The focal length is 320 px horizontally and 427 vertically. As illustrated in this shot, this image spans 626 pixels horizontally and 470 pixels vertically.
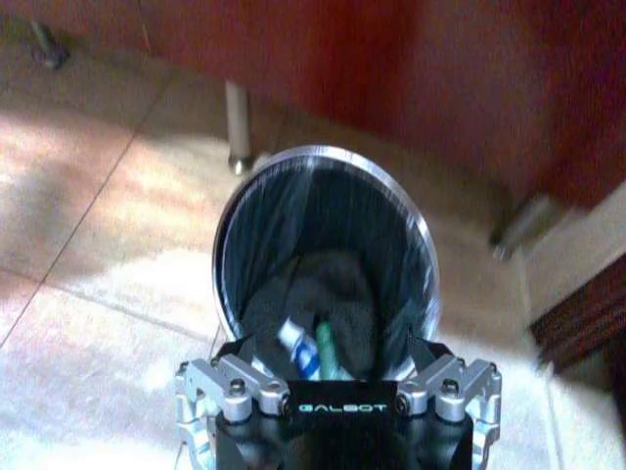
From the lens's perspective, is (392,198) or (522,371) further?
(522,371)

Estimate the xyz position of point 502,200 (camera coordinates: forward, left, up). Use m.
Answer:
(0.782, -0.461, 0.076)

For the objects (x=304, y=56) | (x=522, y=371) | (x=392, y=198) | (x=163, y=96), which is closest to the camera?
(x=392, y=198)

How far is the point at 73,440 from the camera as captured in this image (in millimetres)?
456

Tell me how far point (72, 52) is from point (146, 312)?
60.1 centimetres

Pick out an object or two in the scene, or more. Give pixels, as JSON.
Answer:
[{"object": "trash bin", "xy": [415, 240]}]

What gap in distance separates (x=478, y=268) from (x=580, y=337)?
19.6 centimetres

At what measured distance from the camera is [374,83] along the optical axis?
1.578 ft

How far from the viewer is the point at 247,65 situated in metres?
0.510

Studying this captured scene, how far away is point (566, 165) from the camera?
1.603 ft

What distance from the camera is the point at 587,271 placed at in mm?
531

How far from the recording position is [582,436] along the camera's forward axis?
0.553 metres

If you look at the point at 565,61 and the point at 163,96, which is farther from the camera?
the point at 163,96

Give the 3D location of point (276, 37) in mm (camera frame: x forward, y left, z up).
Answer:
(473, 58, 227)

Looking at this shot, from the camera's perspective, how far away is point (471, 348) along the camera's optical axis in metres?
0.603

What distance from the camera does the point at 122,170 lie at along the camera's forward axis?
0.669 m

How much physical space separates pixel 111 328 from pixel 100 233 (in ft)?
0.509

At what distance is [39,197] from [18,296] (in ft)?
0.534
